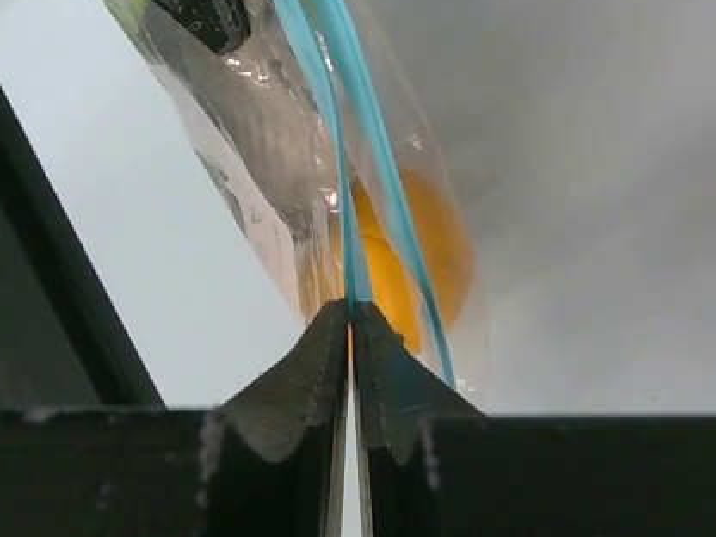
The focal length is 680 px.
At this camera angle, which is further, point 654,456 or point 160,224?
point 160,224

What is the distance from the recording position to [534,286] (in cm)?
29.7

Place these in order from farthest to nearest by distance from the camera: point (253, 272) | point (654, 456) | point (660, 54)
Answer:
point (253, 272) → point (660, 54) → point (654, 456)

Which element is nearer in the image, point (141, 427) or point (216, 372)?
point (141, 427)

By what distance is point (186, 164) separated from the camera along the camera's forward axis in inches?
13.38

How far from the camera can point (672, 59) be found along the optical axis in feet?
0.874

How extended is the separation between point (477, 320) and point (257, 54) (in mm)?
183

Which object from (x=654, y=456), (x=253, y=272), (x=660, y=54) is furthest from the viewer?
(x=253, y=272)

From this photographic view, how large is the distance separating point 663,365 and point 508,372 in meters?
0.064

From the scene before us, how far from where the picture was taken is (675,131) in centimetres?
27.0

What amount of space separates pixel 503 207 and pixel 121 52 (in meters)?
0.210

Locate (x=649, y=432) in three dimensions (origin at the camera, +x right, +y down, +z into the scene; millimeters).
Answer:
(16, 9, 38)

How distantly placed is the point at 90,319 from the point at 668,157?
11.90 inches

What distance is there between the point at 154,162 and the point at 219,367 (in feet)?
0.366

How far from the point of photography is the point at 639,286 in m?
0.284

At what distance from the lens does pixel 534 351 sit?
0.301 m

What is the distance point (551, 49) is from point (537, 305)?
0.110m

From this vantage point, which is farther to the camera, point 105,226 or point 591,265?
point 105,226

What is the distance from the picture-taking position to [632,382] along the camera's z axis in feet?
0.953

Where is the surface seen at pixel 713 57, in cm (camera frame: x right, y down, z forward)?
(14.1, -8.4, 26.2)

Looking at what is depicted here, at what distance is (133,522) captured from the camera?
3.7 cm

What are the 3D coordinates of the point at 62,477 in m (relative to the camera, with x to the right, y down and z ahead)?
(-0.016, 0.012, 0.038)

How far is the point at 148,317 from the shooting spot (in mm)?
359
